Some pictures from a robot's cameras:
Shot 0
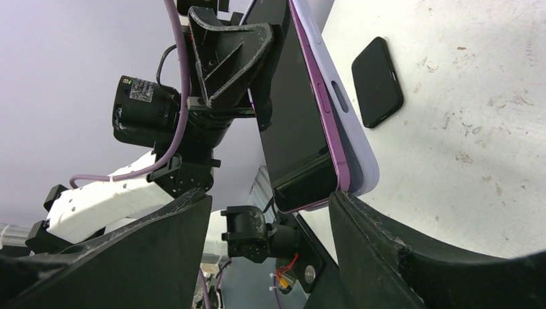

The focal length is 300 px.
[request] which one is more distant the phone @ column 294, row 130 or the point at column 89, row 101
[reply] the point at column 89, row 101
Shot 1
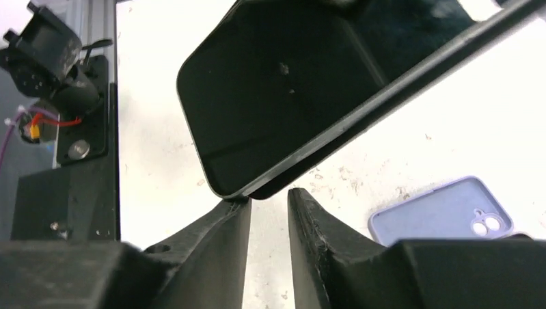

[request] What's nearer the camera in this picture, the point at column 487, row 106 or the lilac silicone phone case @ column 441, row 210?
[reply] the lilac silicone phone case @ column 441, row 210
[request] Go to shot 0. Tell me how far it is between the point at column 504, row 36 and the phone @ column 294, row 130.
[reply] 299 millimeters
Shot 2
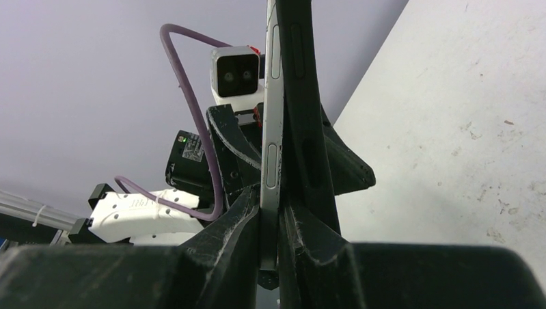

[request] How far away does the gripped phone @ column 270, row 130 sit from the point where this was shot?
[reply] 113 millimeters
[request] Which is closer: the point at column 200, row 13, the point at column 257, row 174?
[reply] the point at column 257, row 174
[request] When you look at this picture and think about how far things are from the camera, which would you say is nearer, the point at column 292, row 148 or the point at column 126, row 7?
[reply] the point at column 292, row 148
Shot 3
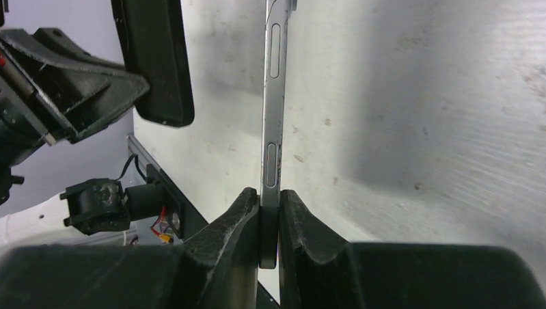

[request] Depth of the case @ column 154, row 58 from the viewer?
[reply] 234 millimeters
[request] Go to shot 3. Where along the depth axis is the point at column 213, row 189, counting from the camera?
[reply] 393 millimeters
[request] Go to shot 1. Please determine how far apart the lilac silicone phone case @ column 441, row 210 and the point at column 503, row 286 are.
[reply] 369 millimeters
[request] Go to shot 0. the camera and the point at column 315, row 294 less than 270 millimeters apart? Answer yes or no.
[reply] no
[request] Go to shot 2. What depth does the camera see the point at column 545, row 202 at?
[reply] 292 millimeters
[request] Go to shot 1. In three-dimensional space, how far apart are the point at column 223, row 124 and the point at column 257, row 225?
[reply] 263 millimeters
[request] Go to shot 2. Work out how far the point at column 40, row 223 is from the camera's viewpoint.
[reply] 711 millimeters
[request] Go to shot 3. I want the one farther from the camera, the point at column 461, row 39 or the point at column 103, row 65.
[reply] the point at column 103, row 65
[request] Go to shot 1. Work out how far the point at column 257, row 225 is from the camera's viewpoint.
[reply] 359 millimeters
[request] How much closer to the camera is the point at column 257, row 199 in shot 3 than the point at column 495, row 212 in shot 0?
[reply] 160 millimeters
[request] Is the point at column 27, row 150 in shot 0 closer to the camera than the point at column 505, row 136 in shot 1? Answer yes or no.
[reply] no
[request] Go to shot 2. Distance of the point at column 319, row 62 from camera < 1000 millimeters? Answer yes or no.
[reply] yes
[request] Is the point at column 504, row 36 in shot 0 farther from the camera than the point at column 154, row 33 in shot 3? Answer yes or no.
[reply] yes
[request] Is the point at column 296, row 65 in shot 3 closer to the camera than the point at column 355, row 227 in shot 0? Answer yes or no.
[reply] no
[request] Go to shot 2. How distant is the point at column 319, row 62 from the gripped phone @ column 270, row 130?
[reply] 661 millimeters
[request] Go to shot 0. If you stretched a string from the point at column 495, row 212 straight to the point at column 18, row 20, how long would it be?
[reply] 810 millimeters
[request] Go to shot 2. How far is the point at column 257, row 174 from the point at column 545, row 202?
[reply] 295 millimeters
